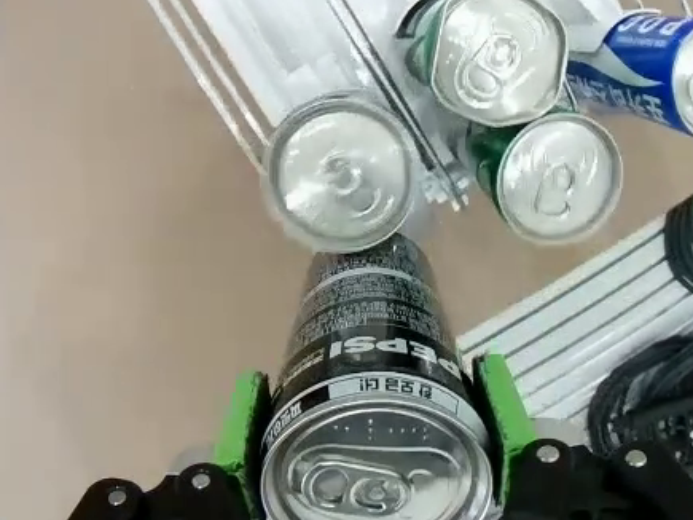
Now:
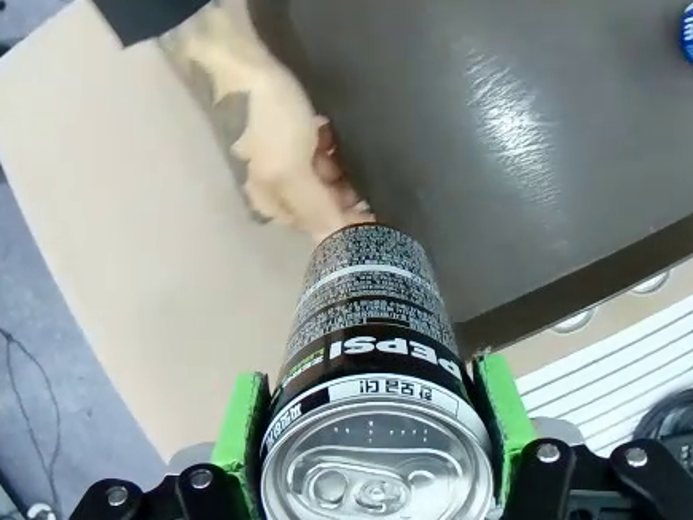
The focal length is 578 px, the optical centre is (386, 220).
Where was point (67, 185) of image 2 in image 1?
out of view
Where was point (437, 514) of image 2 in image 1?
moved
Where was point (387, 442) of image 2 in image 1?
moved
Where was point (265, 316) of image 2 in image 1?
[6, 319]
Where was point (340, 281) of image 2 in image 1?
moved
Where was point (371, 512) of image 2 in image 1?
moved
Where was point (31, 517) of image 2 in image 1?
out of view
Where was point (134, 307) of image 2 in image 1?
out of view
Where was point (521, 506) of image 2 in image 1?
on the gripper
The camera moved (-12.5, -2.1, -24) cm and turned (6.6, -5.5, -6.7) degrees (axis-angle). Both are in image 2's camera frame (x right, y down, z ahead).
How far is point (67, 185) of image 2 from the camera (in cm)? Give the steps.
Match in image 1: out of view, so can't triangulate
Depth by eye ≈ 59.7 cm
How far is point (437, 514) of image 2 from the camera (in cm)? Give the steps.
Match in image 1: it moved, so can't triangulate
Depth by eye ≈ 12.3 cm
